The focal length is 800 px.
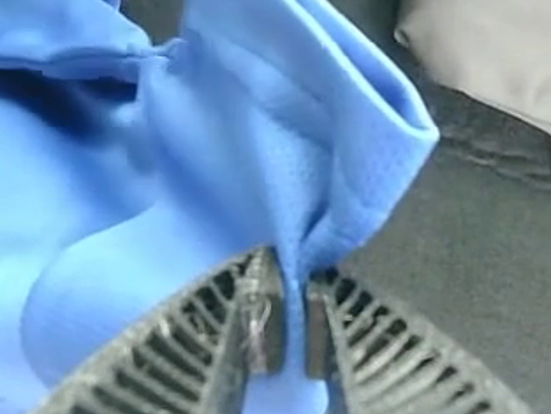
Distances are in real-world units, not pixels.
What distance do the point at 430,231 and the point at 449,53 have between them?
77 millimetres

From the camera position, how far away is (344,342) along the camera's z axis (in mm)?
108

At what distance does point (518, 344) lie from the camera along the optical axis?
34.3cm

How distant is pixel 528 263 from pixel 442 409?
0.27 m

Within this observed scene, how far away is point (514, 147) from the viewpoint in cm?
35.1

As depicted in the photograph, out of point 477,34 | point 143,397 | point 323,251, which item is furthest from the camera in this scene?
point 477,34

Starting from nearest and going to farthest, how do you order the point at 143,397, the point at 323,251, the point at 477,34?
the point at 143,397 < the point at 323,251 < the point at 477,34

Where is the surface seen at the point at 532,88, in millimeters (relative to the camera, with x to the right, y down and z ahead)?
(106, -48, 322)

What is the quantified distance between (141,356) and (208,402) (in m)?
0.01

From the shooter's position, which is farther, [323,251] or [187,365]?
[323,251]

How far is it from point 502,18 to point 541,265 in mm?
109

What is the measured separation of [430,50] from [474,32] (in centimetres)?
2.0

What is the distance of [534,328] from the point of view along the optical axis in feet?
1.13

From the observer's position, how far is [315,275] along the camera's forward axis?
12.8cm

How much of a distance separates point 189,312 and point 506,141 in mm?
264

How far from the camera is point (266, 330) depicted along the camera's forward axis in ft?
0.41

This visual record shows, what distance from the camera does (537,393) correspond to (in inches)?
13.48

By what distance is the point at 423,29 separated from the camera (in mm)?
318

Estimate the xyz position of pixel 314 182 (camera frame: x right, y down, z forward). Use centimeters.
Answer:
(0.6, -0.4, 13.2)

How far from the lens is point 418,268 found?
1.111ft

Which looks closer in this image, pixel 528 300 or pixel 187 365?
pixel 187 365

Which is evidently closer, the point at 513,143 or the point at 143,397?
the point at 143,397

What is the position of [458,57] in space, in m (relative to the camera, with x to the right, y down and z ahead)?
(0.074, -0.060, 0.317)
